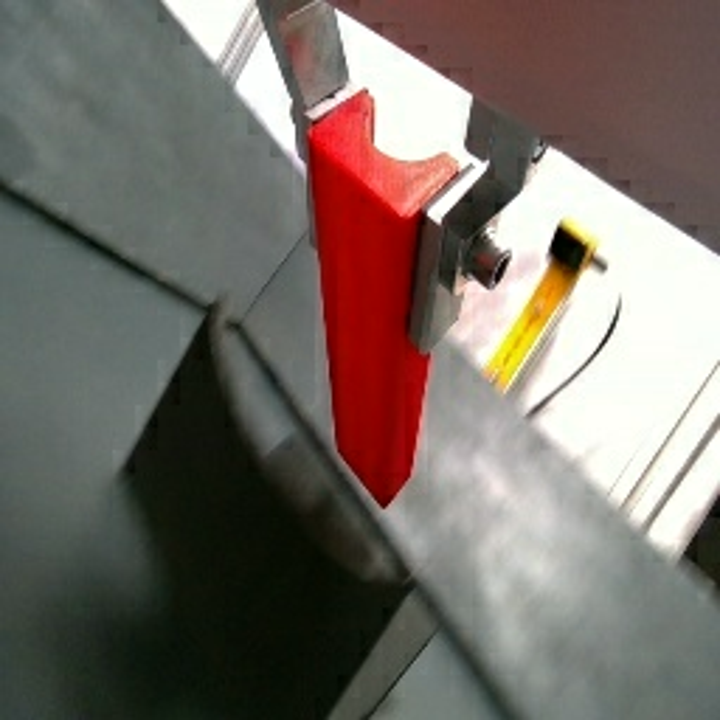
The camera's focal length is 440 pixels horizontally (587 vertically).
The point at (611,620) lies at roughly 13.6in from the camera.
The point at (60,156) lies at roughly 12.8in from the camera.
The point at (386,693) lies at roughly 8.0in from the camera.
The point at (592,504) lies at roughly 16.0in from the camera.
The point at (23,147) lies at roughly 12.0in from the camera.
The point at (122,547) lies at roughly 6.5in from the camera.
